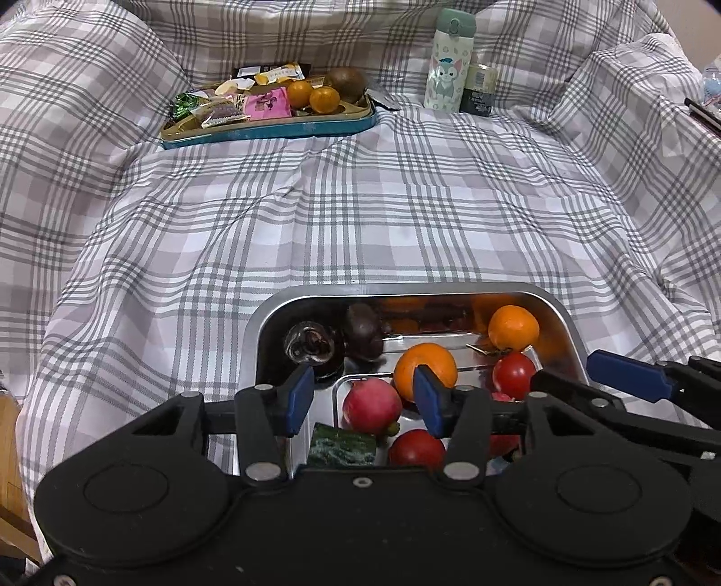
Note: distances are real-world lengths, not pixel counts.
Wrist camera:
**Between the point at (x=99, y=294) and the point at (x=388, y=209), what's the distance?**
269mm.

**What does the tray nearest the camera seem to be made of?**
Shiny metal, like stainless steel

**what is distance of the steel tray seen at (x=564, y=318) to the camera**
240mm.

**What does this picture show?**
A black robotic gripper is over a metal tray of fruit-like objects on a rumpled cloth, with a smaller tray of snacks and fruit, a bottle and a small container further back.

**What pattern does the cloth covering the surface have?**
It has a plaid pattern of crossing dark and light stripes.

